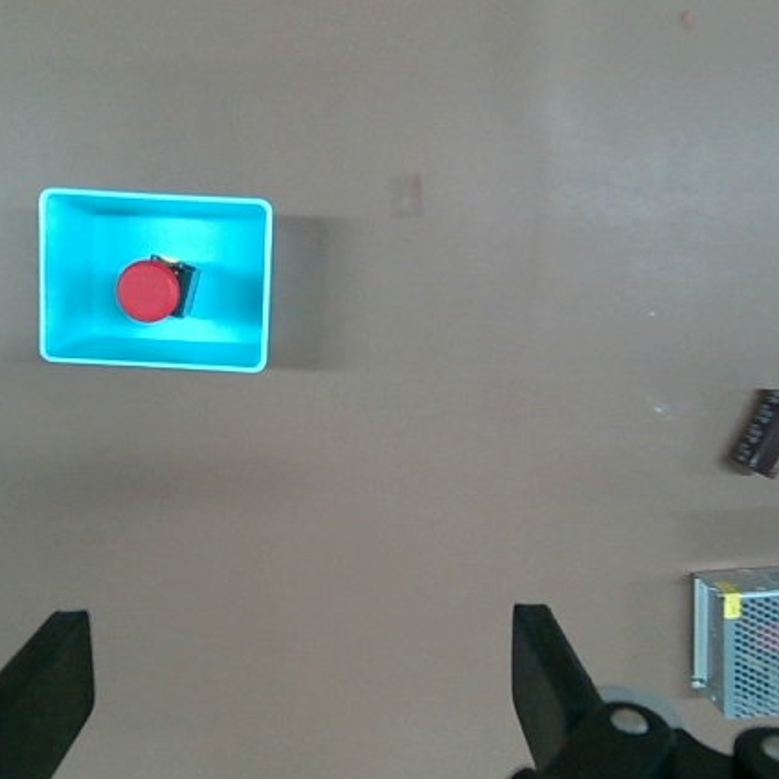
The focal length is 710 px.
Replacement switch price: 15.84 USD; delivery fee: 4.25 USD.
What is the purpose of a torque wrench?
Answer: A torque wrench is used to tighten fasteners to a specified torque.
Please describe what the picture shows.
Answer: The picture shows a cyan bin holding a red push button on a greyish-brown surface, with a dark cylindrical component and a perforated metal case partly visible at the right edge and black gripper parts at the bottom.
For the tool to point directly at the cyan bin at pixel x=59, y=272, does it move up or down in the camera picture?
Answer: up
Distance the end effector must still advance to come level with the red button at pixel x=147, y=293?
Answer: 278 mm
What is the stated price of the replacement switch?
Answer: 15.84 USD
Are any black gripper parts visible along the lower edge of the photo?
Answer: Yes, black gripper parts are visible along the lower edge.
